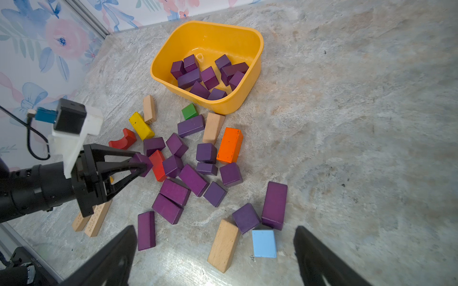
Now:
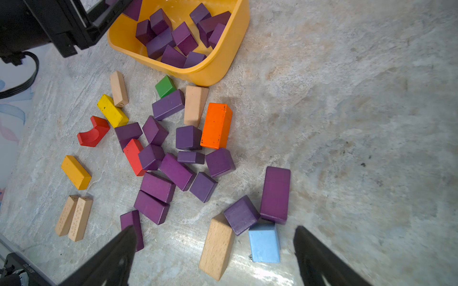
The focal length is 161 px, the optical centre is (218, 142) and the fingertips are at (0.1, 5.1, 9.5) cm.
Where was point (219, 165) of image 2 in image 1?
[231, 175]
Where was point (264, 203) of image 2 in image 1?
[265, 210]
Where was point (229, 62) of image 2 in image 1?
[243, 99]
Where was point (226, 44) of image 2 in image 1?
[243, 86]
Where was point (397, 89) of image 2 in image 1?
[366, 131]
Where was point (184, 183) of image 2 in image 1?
[199, 190]
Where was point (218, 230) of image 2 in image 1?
[227, 228]
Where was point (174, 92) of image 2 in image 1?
[197, 116]
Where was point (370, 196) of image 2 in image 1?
[348, 210]
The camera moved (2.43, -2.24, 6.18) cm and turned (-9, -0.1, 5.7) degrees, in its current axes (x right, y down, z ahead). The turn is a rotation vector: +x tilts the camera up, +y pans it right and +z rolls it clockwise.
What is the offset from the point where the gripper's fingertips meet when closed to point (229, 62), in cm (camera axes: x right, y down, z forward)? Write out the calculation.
In image 1: (243, 99)
Lens distortion: small
Corrected for the turn = (243, 99) rotated by (9, 0.1, -5.7) degrees = (239, 68)
Disparity in x = 239 − 229 = 10 px
Pixels from centre = 239 − 218 = 21 px
Depth = (focal length × move right − pixels from centre × move ahead) / disparity = (161 × 2.43 − 21 × 6.18) / 10 = (391.23 − 129.78) / 10 = 261.45 / 10 = 26.1 cm
Right of the camera ≈ 1.8 cm
Down from the camera ≈ -12.2 cm
Offset = (right, down, depth) − fingertips = (1.8, -12.2, 26.1) − (0.1, 5.1, 9.5) = (1.7, -17.3, 16.6) cm
If I closed now, would that point be between the fingertips? no
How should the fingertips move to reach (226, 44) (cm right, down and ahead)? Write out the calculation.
In image 1: (243, 86)
Lens distortion: small
Corrected for the turn = (243, 86) rotated by (9, 0.1, -5.7) degrees = (238, 53)
Disparity in x = 238 − 226 = 12 px
Pixels from centre = 238 − 218 = 20 px
Depth = (focal length × move right − pixels from centre × move ahead) / disparity = (161 × 2.43 − 20 × 6.18) / 12 = (391.23 − 123.6) / 12 = 267.63 / 12 = 22.3 cm
Right of the camera ≈ 1.0 cm
Down from the camera ≈ -12.8 cm
Offset = (right, down, depth) − fingertips = (1.0, -12.8, 22.3) − (0.1, 5.1, 9.5) = (0.9, -17.9, 12.8) cm
If I closed now, would that point be between the fingertips? no
